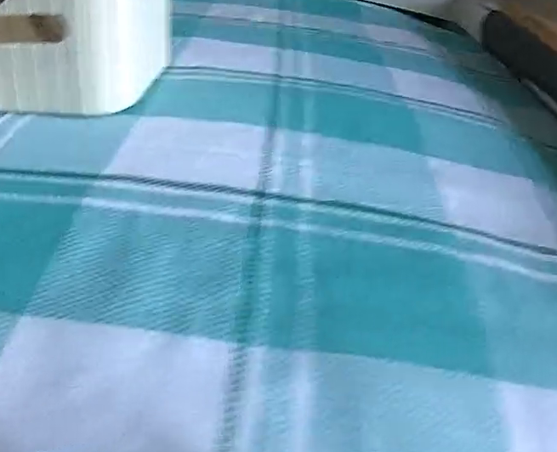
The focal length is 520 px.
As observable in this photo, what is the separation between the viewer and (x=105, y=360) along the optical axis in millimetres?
160

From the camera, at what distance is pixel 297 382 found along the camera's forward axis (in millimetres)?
166

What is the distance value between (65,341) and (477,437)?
0.477 feet

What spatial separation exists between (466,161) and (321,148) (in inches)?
3.95

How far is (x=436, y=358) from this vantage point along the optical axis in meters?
0.185

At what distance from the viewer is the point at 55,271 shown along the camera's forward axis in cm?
19.0

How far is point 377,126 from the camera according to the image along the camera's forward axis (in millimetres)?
342

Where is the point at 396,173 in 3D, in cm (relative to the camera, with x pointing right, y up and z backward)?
(6.8, 3.1, -29.3)

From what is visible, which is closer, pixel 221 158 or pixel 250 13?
pixel 221 158

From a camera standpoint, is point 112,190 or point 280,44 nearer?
point 112,190

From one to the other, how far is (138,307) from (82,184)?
0.292 feet

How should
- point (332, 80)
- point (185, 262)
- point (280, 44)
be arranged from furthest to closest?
1. point (280, 44)
2. point (332, 80)
3. point (185, 262)

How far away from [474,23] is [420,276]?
54.8 cm

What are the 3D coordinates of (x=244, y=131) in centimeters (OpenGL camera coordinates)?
(-1.9, 5.6, -30.7)

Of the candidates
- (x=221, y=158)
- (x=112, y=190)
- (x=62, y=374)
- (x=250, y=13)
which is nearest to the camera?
(x=62, y=374)

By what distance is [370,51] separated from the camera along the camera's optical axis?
1.627ft

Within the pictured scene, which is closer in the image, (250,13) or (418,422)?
(418,422)

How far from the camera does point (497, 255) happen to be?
24.7 cm

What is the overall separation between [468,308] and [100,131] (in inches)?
8.49

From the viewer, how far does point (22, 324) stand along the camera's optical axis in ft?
0.544

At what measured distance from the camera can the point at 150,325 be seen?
0.575 feet

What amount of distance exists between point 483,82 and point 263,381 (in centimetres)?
44.1

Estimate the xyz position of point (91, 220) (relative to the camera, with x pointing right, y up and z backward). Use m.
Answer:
(-0.081, 0.004, -0.219)
